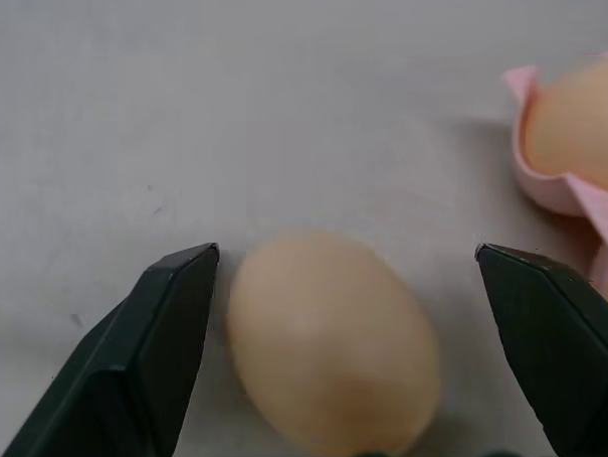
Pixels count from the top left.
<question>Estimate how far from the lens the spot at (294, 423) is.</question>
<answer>Around 2.9 inches</answer>
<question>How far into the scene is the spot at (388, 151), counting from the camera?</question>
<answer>Around 5.2 inches</answer>
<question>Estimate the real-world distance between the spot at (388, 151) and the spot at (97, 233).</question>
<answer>Around 3.7 inches</answer>
